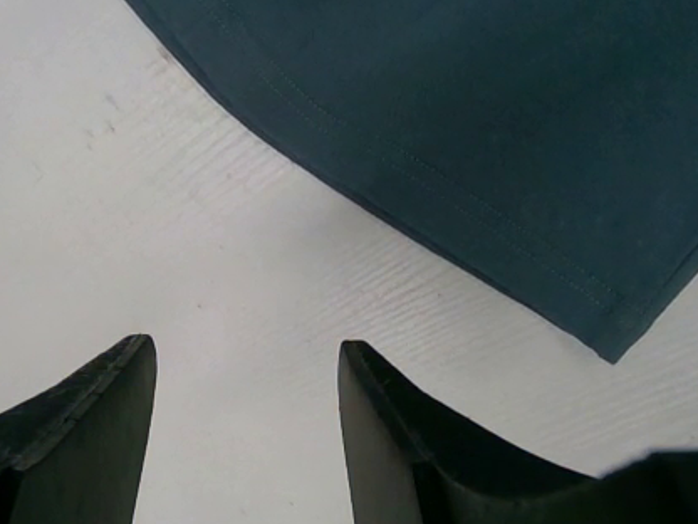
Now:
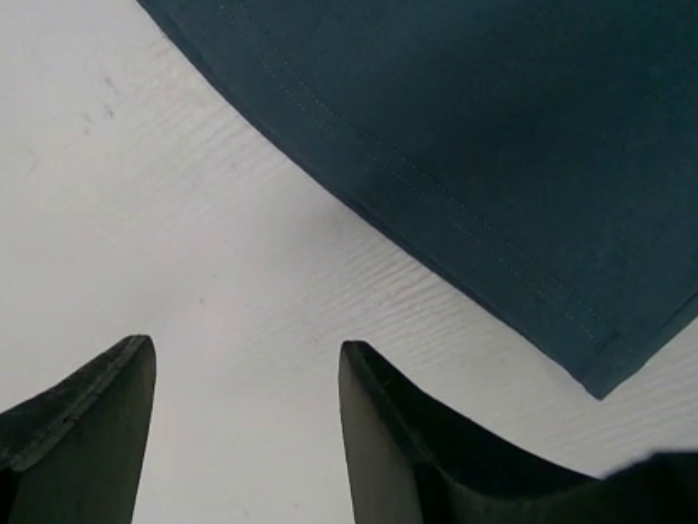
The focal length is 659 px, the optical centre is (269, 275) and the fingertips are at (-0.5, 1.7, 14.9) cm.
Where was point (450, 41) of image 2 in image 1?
[438, 45]
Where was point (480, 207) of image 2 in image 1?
[479, 195]
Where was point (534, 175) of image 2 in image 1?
[528, 158]
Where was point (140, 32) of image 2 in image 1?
[141, 51]
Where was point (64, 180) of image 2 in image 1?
[66, 193]
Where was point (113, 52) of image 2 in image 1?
[115, 71]
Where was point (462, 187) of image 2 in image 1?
[460, 177]
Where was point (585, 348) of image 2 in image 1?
[592, 314]
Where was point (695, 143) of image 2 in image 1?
[676, 108]
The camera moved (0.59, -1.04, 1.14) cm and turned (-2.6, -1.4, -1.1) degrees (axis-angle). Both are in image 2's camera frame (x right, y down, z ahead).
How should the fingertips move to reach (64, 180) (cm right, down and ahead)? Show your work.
Match in image 1: (66, 193)
Lens distortion: small
With the camera's turn undone = (66, 193) rotated by (2.6, 1.4, 1.1) degrees = (84, 159)
Disparity in y = 159 - 180 = -21 px
Pixels from centre = 159 - 275 = -116 px
Depth = (focal length * move down - pixels from centre * move ahead) / disparity = (659 * (-1.04) - (-116) * 1.14) / (-21) = (-685.36 - (-132.24)) / (-21) = -553.12 / (-21) = 26.3 cm
Right of the camera = (x - centre x) * depth / focal length = (64 - 269) * 26.3 / 659 = -8.2 cm
Down from the camera = (y - centre y) * depth / focal length = (180 - 275) * 26.3 / 659 = -3.8 cm
Offset = (right, down, depth) - fingertips = (-8.2, -3.8, 26.3) - (-0.5, 1.7, 14.9) = (-7.7, -5.5, 11.4) cm
Would the fingertips close on that exact spot? no
